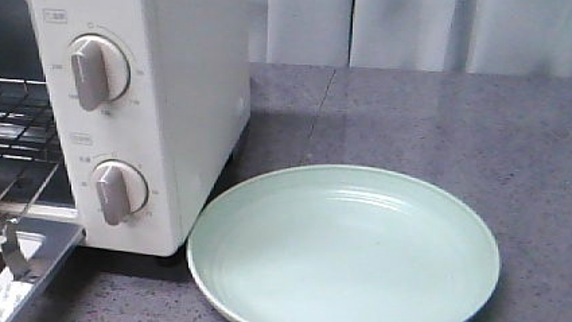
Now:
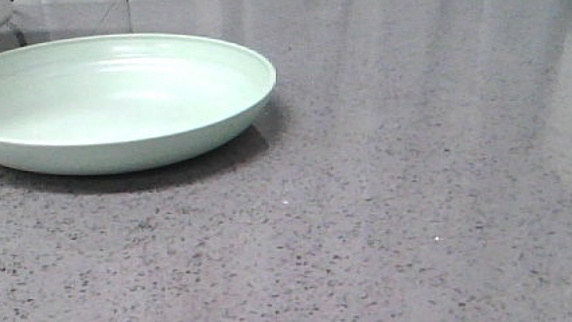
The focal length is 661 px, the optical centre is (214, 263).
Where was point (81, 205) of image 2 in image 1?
out of view
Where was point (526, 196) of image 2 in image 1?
out of view
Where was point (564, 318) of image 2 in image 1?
out of view
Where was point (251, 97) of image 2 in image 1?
[470, 273]
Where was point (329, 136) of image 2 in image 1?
out of view
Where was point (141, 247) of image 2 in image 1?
out of view
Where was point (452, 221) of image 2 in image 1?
out of view
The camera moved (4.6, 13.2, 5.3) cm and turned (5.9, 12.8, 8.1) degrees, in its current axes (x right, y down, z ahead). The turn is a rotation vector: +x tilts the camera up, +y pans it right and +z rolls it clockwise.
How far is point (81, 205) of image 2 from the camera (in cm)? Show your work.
In image 1: out of view, so can't triangulate
Estimated depth ~ 31.4 cm
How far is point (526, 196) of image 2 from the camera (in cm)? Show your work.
In image 1: out of view, so can't triangulate
Estimated depth ~ 30.5 cm
